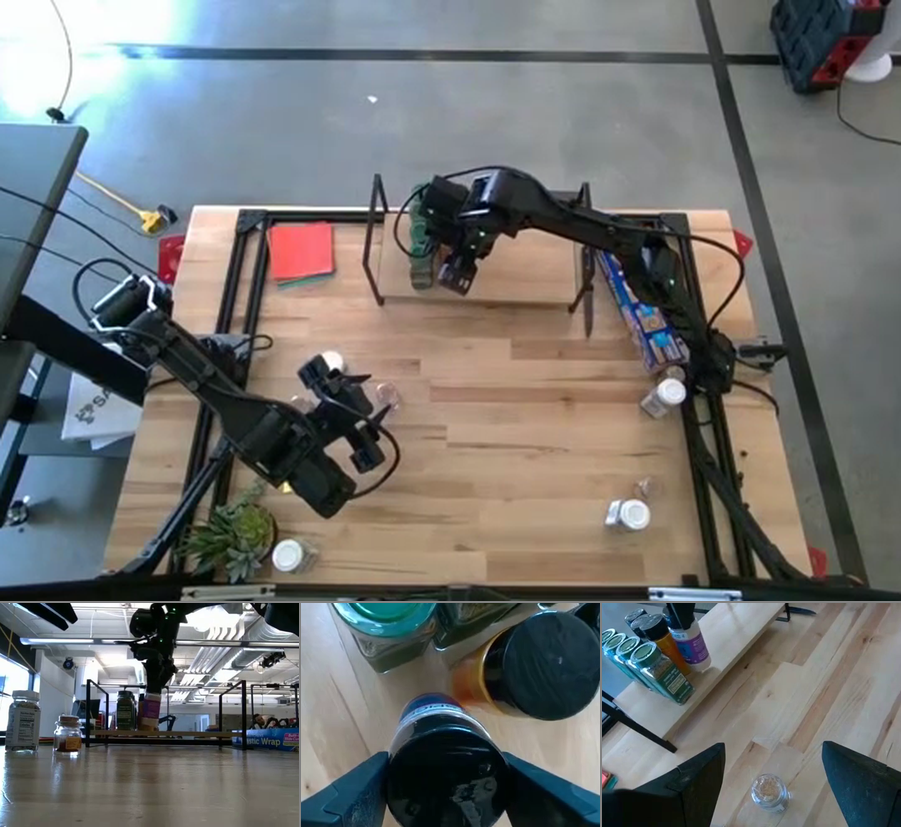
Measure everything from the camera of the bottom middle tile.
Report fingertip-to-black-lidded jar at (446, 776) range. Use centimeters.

It's 2.2 centimeters.

